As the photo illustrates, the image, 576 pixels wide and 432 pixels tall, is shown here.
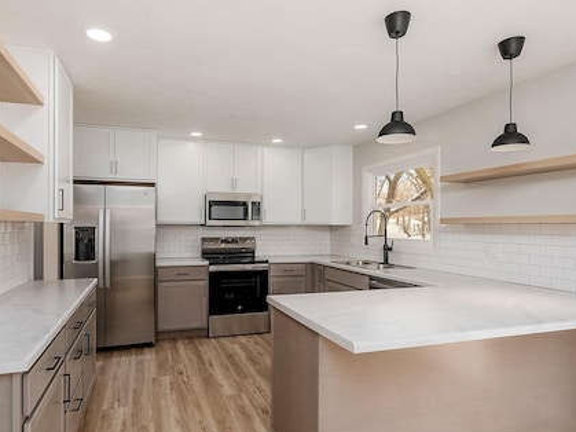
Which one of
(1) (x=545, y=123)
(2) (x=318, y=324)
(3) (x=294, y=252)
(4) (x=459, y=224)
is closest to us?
(2) (x=318, y=324)

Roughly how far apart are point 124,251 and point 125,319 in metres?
0.74

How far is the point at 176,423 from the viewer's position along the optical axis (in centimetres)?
252

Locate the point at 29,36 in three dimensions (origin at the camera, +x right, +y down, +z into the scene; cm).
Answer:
(-145, -100, 211)

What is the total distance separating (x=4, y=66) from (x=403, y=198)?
3.77 metres

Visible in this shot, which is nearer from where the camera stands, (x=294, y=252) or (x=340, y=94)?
(x=340, y=94)

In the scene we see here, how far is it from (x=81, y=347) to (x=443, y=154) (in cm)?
337

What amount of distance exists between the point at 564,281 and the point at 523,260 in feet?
1.04

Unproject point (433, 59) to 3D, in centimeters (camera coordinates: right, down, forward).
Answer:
(92, -99, 256)

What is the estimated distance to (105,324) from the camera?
12.8ft

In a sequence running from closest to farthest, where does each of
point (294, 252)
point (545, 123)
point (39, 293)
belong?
point (39, 293)
point (545, 123)
point (294, 252)

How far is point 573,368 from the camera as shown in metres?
2.30

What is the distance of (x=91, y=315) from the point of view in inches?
107

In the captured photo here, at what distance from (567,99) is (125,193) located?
383 centimetres

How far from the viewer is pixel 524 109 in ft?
9.78

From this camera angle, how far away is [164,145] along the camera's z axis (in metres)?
4.56

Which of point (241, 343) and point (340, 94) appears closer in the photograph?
point (340, 94)

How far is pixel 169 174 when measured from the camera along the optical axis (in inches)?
181

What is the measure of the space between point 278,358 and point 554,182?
221 cm

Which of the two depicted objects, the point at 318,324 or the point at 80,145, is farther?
the point at 80,145

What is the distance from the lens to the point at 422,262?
13.1 feet

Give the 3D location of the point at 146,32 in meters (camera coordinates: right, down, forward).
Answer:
(-0.79, -1.01, 2.12)

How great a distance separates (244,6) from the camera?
1902 millimetres
